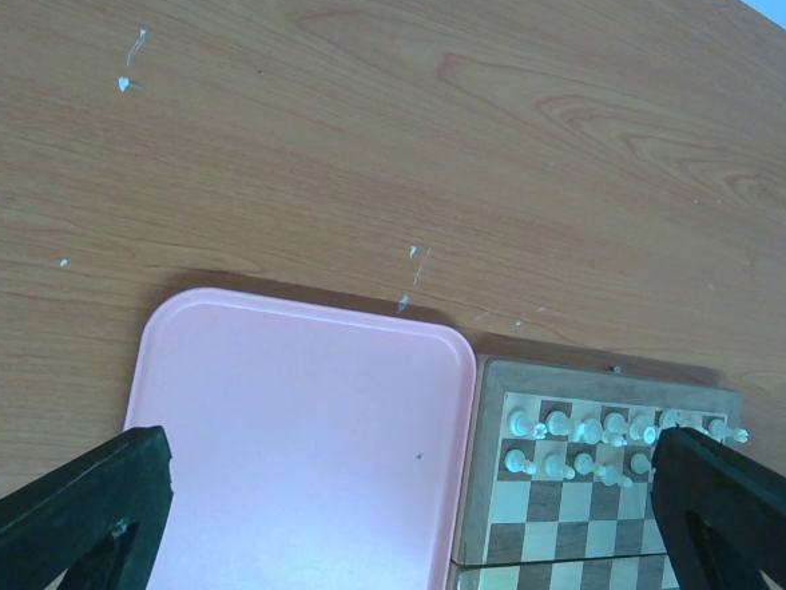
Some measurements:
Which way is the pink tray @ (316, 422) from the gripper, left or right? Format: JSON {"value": "left"}
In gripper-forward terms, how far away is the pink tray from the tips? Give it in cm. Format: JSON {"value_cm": 19.4}
